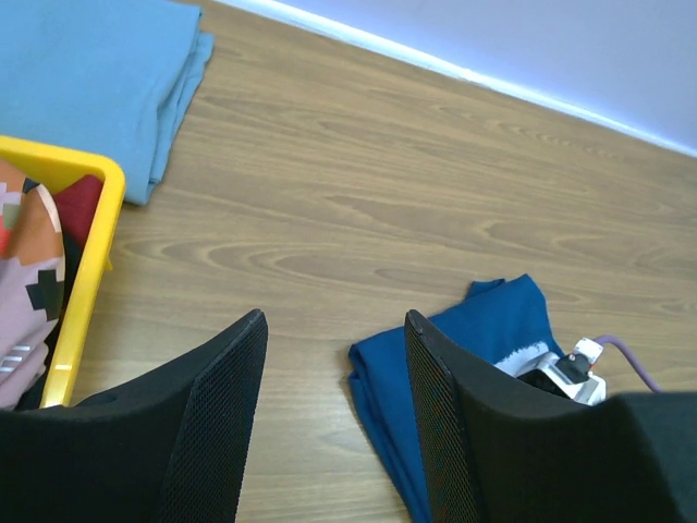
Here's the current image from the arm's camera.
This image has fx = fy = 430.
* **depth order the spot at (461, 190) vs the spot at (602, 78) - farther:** the spot at (602, 78)
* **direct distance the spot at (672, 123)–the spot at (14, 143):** 89.1 cm
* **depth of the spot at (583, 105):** 66.9 cm
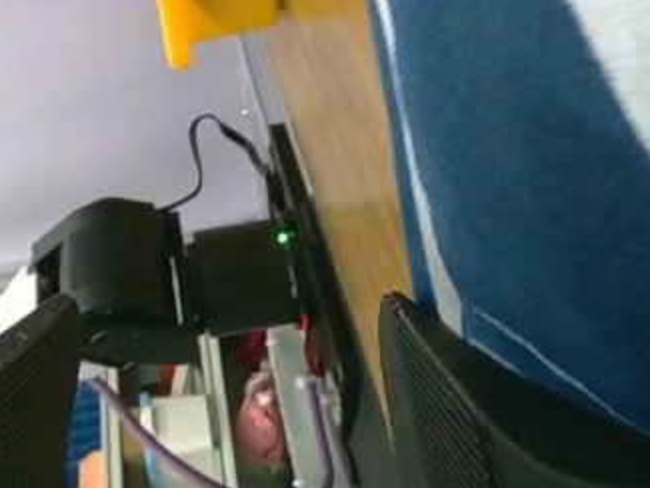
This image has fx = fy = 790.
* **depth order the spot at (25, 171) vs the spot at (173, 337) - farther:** the spot at (25, 171)
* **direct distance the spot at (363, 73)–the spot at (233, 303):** 20.6 cm
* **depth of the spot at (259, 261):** 43.2 cm
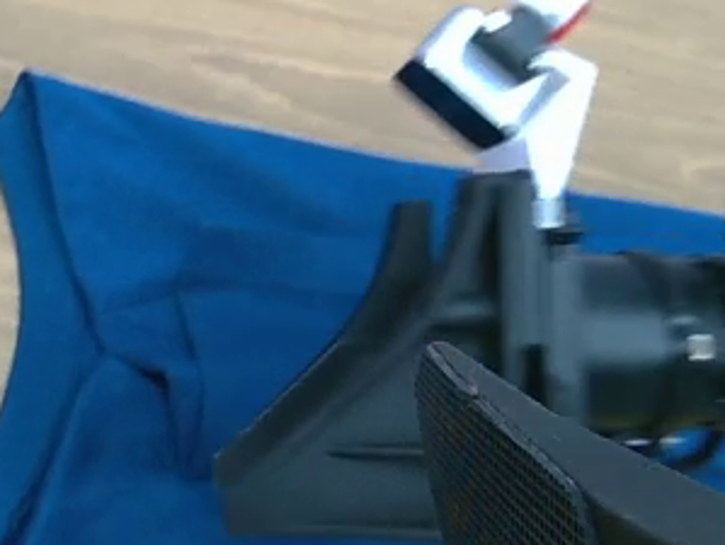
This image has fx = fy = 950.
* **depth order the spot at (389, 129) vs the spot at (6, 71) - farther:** the spot at (389, 129)
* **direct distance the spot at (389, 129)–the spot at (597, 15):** 18.6 cm
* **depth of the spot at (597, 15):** 58.2 cm
